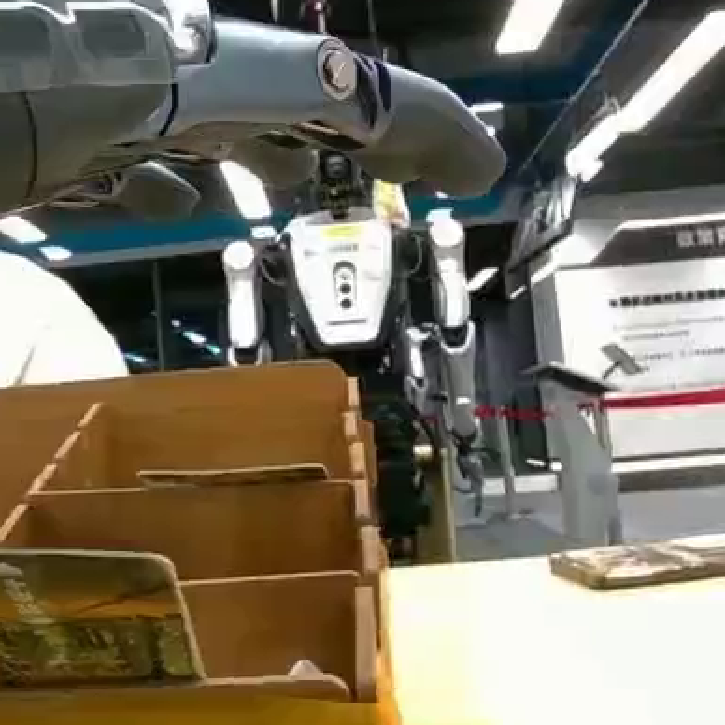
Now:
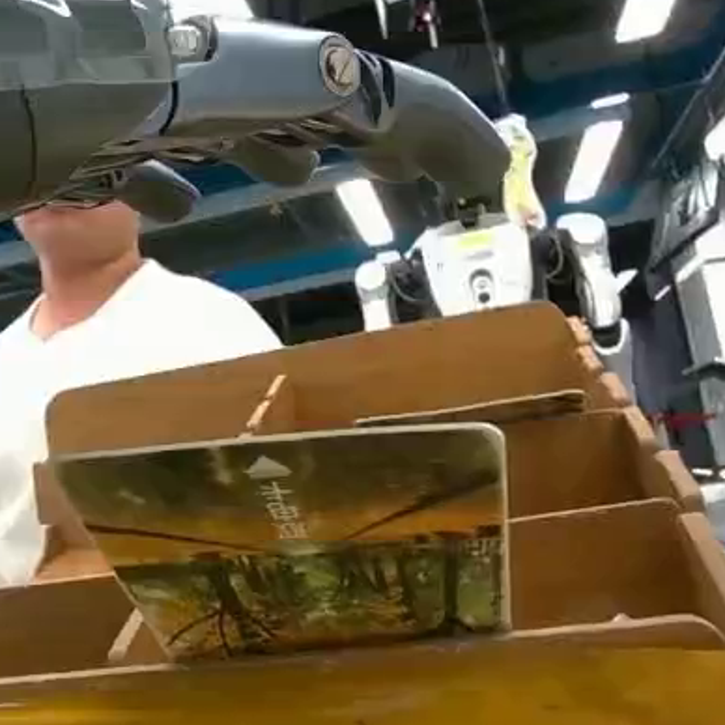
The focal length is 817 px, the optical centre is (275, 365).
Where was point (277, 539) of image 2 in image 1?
[18, 613]
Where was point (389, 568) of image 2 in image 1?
[107, 635]
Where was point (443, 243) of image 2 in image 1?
[311, 232]
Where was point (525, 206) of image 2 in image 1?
[392, 204]
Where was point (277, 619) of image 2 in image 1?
[25, 663]
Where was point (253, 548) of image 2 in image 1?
[0, 617]
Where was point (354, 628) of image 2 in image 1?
[86, 672]
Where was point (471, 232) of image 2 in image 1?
[339, 224]
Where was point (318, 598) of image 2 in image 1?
[56, 651]
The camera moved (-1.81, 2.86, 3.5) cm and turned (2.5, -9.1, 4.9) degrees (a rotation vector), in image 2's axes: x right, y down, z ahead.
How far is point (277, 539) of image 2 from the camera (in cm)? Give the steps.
In image 1: (18, 613)
Lens distortion: small
With the camera's turn undone = (18, 613) rotated by (-2.5, 9.1, -4.9) degrees = (175, 659)
Disparity in y = 659 - 539 = 120 px
Pixels from centre = 659 - 365 = 294 px
Depth = (focal length × move down - pixels from centre × move ahead) / disparity = (817 × 2.86 - 294 × 3.5) / 120 = (2336.62 - 1029) / 120 = 1307.62 / 120 = 10.9 cm
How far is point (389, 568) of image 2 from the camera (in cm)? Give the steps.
In image 1: (107, 635)
Lens distortion: small
With the camera's turn undone = (107, 635) rotated by (-2.5, 9.1, -4.9) degrees = (262, 678)
Disparity in x = 262 - 389 = -127 px
Pixels from centre = 262 - 275 = -13 px
Depth = (focal length × move right - pixels from centre × move ahead) / disparity = (817 × (-1.81) - (-13) × 3.5) / (-127) = (-1478.77 - (-45.5)) / (-127) = -1433.27 / (-127) = 11.3 cm
